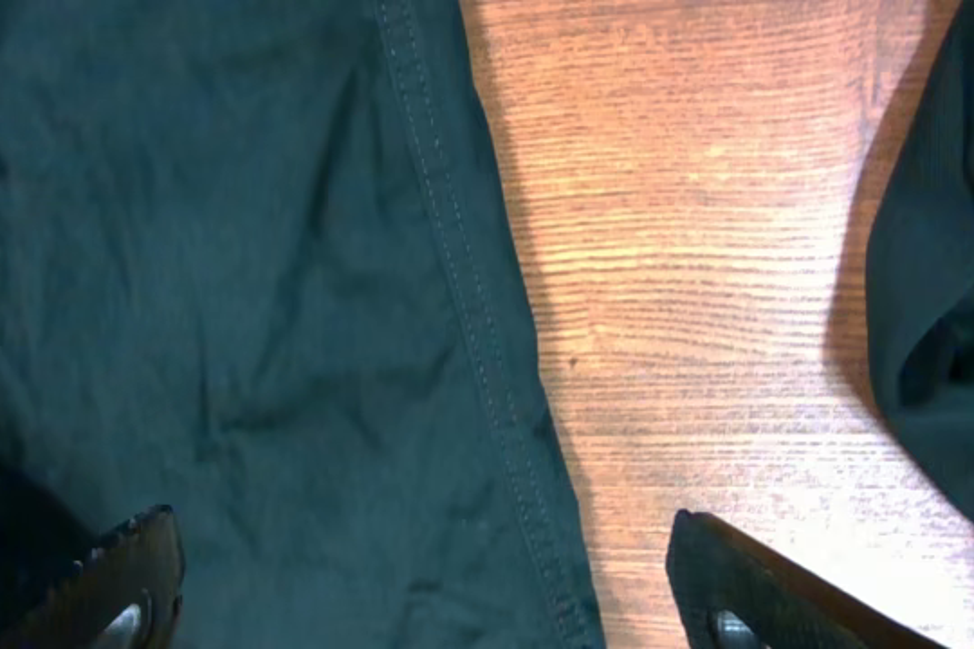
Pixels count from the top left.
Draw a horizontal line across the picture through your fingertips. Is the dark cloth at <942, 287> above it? yes
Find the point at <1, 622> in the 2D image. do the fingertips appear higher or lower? higher
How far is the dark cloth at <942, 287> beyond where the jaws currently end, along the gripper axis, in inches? 3.0 inches
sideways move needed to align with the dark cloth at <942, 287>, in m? 0.136 meters right
